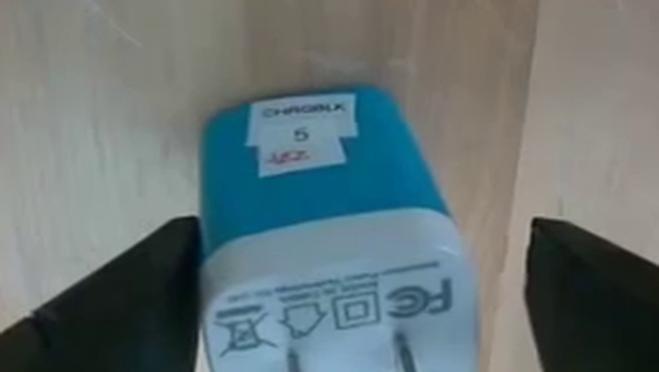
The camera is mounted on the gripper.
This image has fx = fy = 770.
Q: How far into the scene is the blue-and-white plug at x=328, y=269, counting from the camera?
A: Roughly 87 millimeters.
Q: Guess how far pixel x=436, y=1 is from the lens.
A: Pixel x=436, y=1 sits about 112 millimeters away.
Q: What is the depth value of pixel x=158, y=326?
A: Somewhere near 82 millimeters.
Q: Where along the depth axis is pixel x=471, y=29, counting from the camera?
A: 115 millimeters from the camera.
